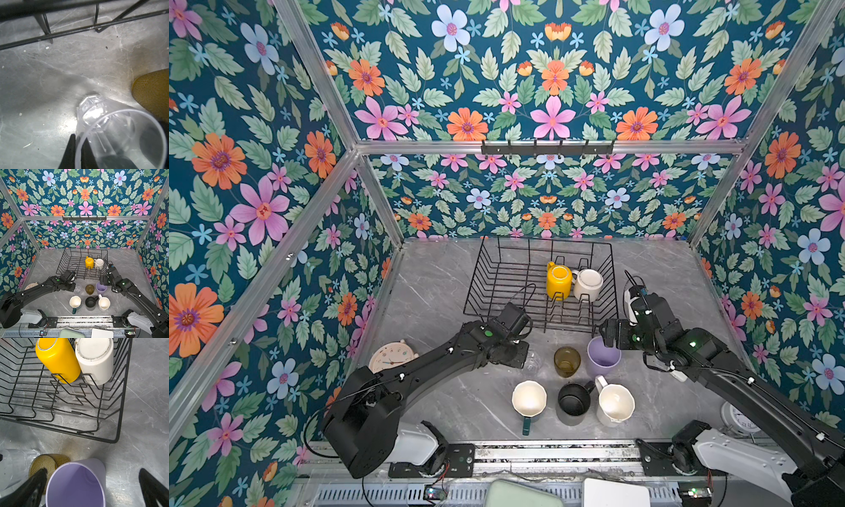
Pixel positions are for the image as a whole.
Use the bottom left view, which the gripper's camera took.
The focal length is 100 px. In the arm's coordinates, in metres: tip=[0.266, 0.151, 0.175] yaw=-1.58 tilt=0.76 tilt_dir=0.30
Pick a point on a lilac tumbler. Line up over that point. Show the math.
Lilac tumbler: pixel (75, 484)
Where the gripper would land: (108, 455)
Gap right in the picture ≈ -0.063 m
Gap up in the picture ≈ -0.047 m
Picture right, in the arm's axes = (cos(yaw), sin(yaw)) = (cos(-1.58), sin(-1.58)) = (-0.009, -1.000)
Picture up, in the arm's axes = (-sin(yaw), cos(yaw)) = (1.000, -0.009)
Move = gap right · picture right + gap up · picture up = -0.063 · (-0.009, -1.000) + (-0.047) · (1.000, -0.009) = (-0.046, 0.063) m
New position = tip + move = (0.266, 0.151) + (-0.046, 0.063) = (0.220, 0.214) m
Distance to move = √((-0.046)² + 0.063²) = 0.078 m
Lined up before moving (within 0.02 m)? 0.078 ≥ 0.02, so no
